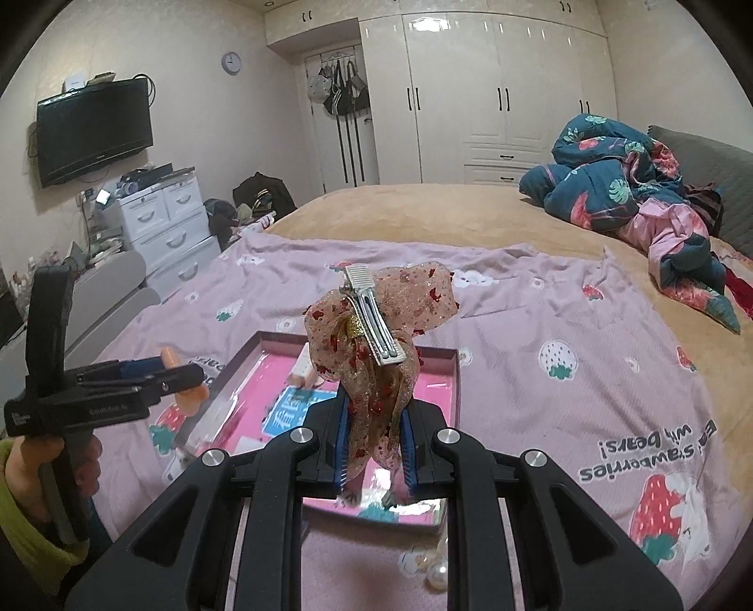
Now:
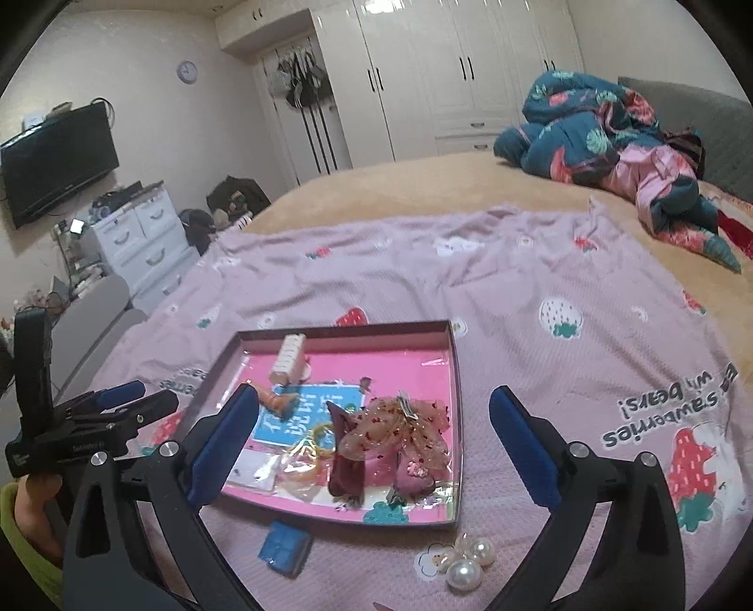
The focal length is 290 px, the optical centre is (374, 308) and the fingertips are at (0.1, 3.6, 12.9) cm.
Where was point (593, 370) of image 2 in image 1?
[580, 411]
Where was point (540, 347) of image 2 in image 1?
[535, 384]
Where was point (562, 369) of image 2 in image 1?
[552, 407]
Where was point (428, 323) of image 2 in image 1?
[437, 349]
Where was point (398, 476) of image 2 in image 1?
[395, 481]
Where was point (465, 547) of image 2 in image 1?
[445, 551]
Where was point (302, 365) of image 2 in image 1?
[317, 372]
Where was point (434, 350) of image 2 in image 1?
[440, 375]
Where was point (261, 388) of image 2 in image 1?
[275, 387]
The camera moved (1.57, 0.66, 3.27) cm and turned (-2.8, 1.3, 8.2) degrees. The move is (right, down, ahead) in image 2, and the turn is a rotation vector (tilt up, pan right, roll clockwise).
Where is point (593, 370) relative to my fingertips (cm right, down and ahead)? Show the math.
Match in image 1: (580, 411)
Lens distortion: too large to triangulate
Depth ~ 24.3 cm
Right of the camera ~ 23.9 cm
Down from the camera ~ 6.7 cm
Offset = (right, down, depth) - fingertips = (23.9, 6.7, 24.3) - (0.1, 3.6, 12.9) = (23.8, 3.1, 11.4) cm
Between the fingers? no
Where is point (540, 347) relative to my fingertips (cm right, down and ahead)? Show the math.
Match in image 1: (535, 384)
Lens distortion: too large to triangulate
Depth ~ 28.9 cm
Right of the camera ~ 19.0 cm
Down from the camera ~ 4.4 cm
Offset = (right, down, depth) - fingertips = (19.0, 4.4, 28.9) - (0.1, 3.6, 12.9) = (18.9, 0.8, 16.0) cm
Between the fingers? no
